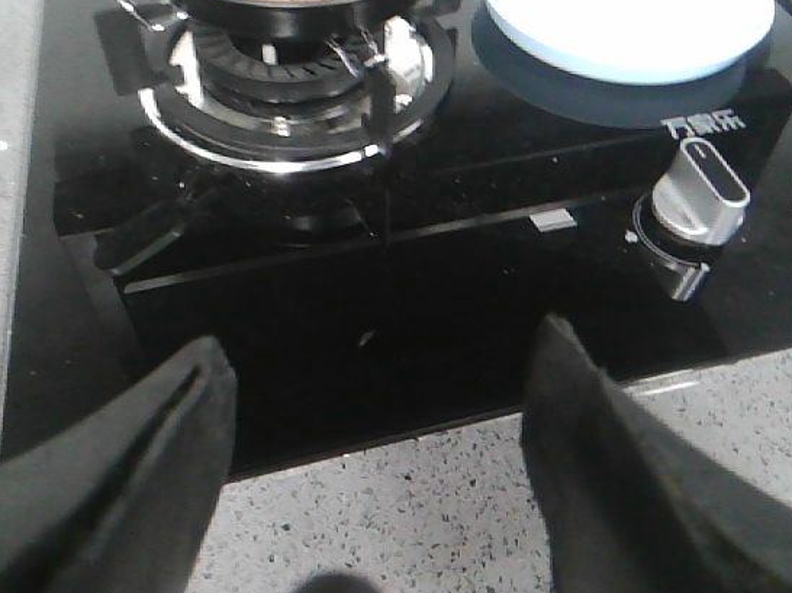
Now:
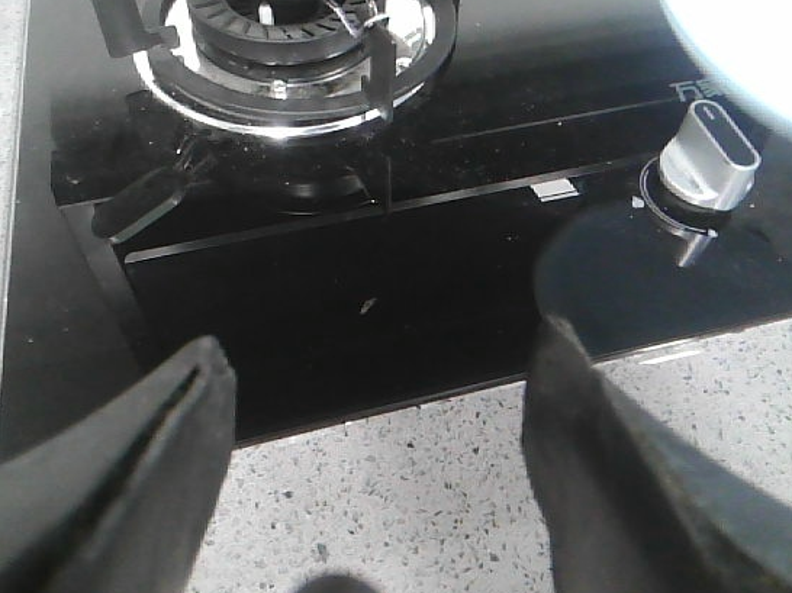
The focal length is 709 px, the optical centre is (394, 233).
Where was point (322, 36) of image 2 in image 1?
[324, 76]
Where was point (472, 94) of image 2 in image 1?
[468, 131]
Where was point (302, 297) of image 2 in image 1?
[301, 330]
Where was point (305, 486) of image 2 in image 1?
[303, 519]
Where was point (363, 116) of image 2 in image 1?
[363, 152]
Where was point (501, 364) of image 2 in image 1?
[497, 396]
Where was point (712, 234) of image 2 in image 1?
[705, 268]
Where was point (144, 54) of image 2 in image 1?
[150, 92]
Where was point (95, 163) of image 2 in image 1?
[99, 197]
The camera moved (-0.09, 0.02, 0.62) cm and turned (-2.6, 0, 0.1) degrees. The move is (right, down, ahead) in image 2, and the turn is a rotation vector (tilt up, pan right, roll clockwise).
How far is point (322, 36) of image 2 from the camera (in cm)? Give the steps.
Match in image 1: (324, 76)
Lens distortion: small
Without the rotation = (324, 76) rotated by (2.6, 0, -0.1) degrees = (323, 42)
Disparity in y = 42 - 36 = 6 px, too small to triangulate
Estimated depth ≈ 36.3 cm
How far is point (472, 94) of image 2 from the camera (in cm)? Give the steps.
Match in image 1: (468, 131)
Lens distortion: small
Without the rotation = (468, 131) rotated by (2.6, 0, -0.1) degrees = (468, 98)
Disparity in x = 468 - 472 = -4 px, too small to triangulate
Estimated depth ≈ 38.7 cm
